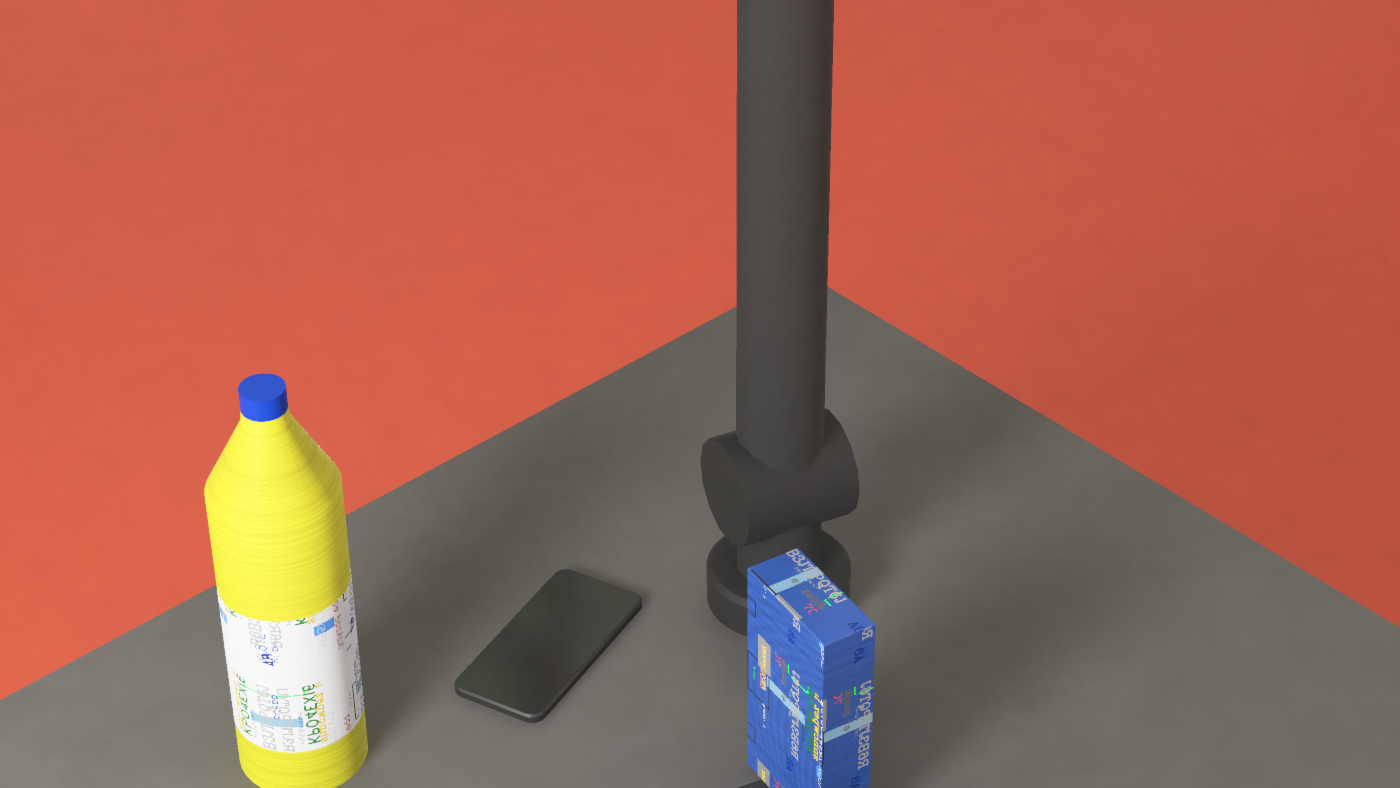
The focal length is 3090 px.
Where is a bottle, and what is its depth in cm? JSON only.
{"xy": [286, 598], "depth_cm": 198.6}
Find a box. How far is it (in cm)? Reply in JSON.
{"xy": [807, 678], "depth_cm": 197.9}
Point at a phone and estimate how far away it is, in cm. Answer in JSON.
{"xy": [548, 646], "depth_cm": 219.7}
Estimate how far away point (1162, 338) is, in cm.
354.8
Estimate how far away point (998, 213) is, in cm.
376.0
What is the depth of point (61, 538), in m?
3.273
